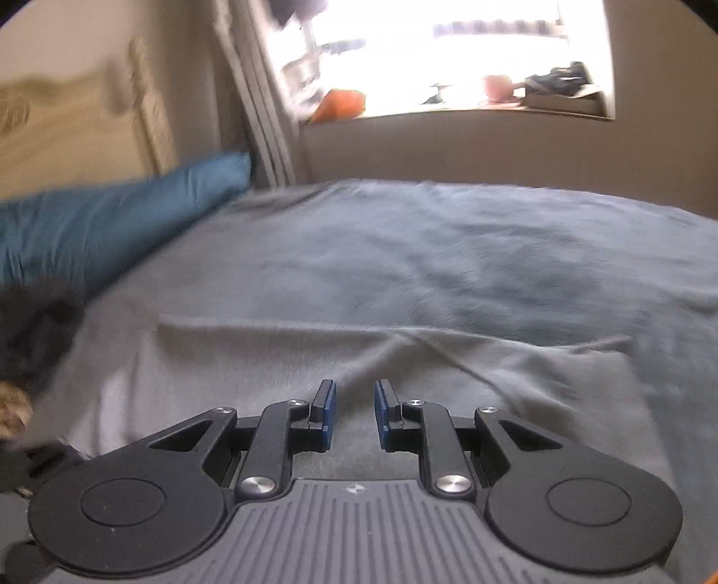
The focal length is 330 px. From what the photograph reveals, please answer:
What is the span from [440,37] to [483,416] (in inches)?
82.81

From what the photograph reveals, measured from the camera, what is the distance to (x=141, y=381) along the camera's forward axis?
0.947 feet

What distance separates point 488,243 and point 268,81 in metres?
1.365

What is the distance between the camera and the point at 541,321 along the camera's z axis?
29.2 centimetres

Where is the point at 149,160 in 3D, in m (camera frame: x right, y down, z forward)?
(-0.851, -0.621, 1.086)

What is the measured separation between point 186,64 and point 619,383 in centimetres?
175.5

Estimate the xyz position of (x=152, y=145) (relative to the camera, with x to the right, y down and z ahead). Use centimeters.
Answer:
(-83.0, -67.3, 105.9)

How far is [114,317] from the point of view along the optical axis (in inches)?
18.35

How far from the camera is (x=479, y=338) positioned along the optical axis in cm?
24.4

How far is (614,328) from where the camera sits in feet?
0.853

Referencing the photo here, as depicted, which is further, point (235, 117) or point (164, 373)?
point (235, 117)

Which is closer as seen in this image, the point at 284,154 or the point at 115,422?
the point at 115,422

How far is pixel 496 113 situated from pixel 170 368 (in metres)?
1.326

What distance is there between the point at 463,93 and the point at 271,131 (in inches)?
43.20

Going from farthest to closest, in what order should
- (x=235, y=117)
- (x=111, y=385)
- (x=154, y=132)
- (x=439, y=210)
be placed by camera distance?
(x=235, y=117) > (x=154, y=132) > (x=439, y=210) > (x=111, y=385)

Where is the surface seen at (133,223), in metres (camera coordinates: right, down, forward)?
(-0.515, -0.202, 0.629)

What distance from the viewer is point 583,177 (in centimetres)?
100.4

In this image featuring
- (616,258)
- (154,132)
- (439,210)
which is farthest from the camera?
(154,132)

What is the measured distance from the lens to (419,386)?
0.769ft

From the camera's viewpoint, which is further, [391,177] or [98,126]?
[391,177]

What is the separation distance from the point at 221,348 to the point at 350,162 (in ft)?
4.399

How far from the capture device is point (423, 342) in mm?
253

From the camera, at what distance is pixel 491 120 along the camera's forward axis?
1.074m
